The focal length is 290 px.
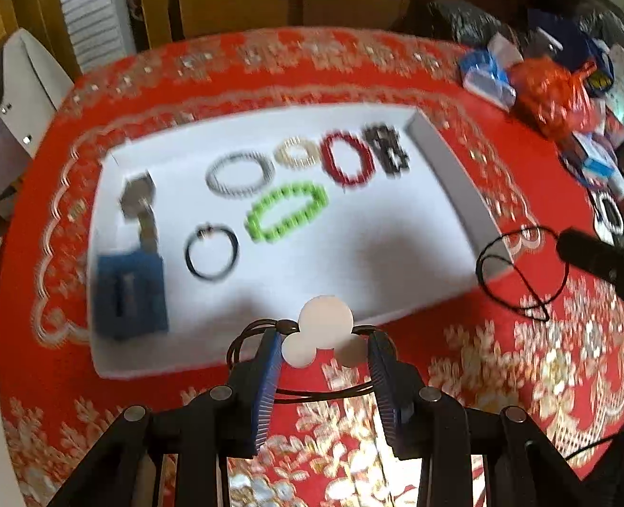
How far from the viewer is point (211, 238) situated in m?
0.229

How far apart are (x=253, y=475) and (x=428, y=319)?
180 mm

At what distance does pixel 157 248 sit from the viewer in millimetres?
220

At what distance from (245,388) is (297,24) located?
0.972 metres

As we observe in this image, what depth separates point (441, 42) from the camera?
1.758ft

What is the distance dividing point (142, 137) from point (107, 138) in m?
0.059

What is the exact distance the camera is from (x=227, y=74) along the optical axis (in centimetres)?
34.7

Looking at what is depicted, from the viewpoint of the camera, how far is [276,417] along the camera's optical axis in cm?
17.7

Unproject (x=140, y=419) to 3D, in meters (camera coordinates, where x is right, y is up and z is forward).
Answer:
(-0.048, -0.044, 0.060)

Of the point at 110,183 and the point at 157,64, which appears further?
the point at 157,64

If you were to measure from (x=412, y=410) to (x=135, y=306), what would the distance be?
187mm

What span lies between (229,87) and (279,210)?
21.8 cm

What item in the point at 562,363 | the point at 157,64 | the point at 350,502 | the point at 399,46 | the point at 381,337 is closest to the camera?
the point at 381,337

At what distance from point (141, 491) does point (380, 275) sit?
0.215 m

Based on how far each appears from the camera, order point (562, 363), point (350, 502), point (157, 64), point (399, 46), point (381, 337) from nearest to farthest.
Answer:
point (381, 337) < point (350, 502) < point (562, 363) < point (157, 64) < point (399, 46)

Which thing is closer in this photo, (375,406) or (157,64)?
(375,406)

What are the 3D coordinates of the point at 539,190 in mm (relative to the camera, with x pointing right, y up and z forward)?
(323, 97, 321)

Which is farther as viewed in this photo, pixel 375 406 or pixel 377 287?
pixel 377 287

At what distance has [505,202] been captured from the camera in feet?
0.969

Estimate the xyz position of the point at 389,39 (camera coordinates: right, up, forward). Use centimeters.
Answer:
(15.4, 45.0, 47.8)

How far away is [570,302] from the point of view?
0.246 m

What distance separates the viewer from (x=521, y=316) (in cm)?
23.1

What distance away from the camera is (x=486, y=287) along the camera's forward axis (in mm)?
240
